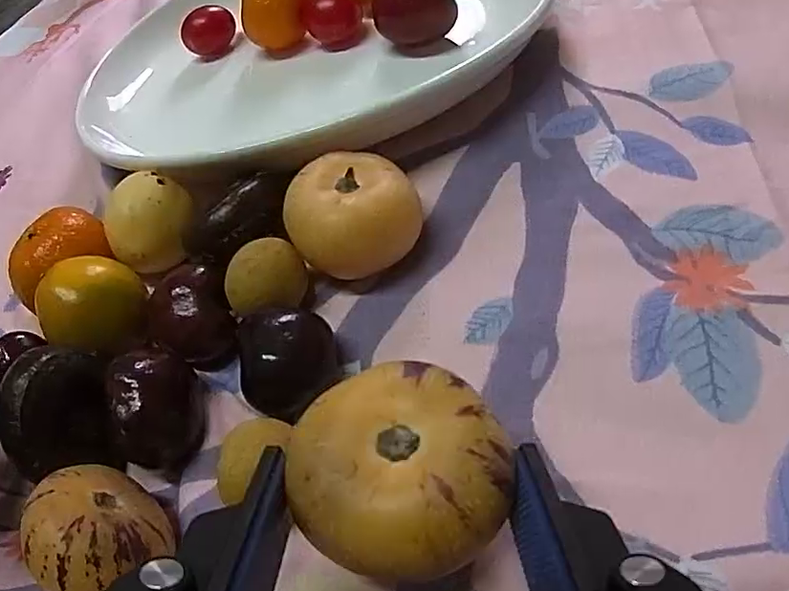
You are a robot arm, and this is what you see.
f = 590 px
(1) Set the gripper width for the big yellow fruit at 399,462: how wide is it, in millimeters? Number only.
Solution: 44
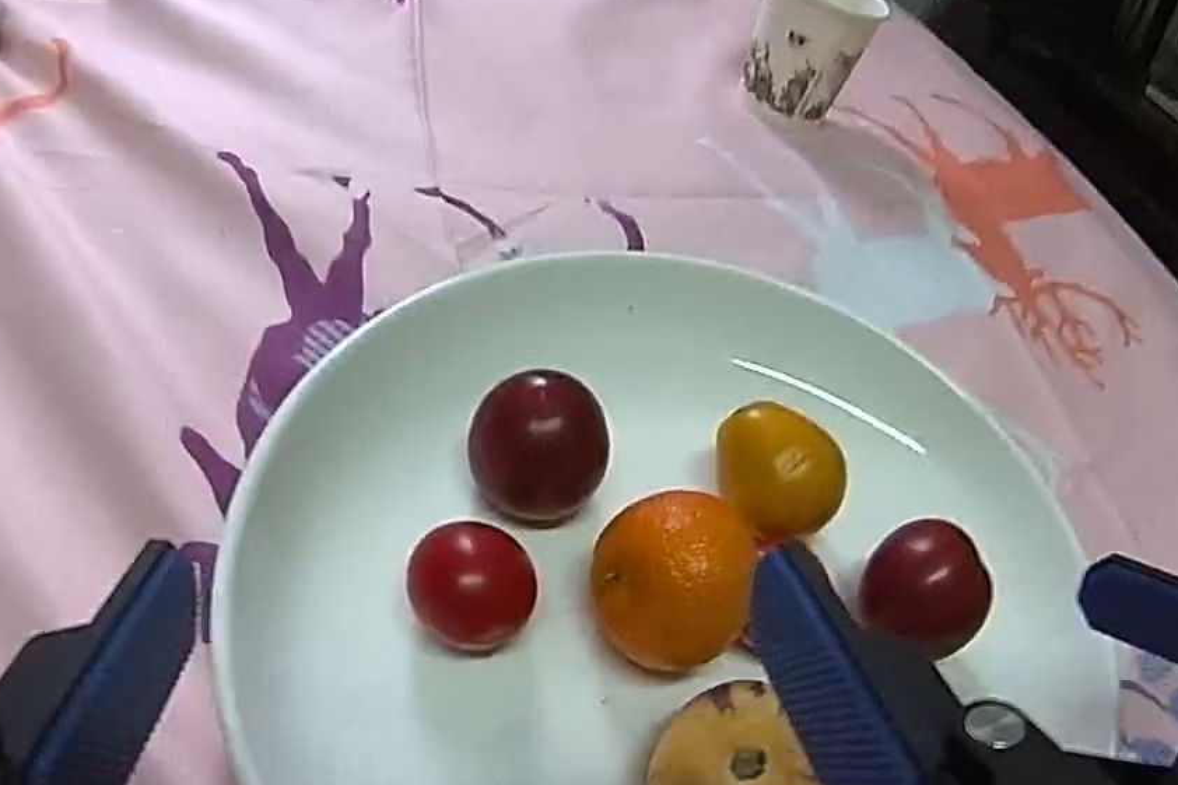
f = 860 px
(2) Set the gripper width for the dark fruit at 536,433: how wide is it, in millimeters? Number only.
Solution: 41
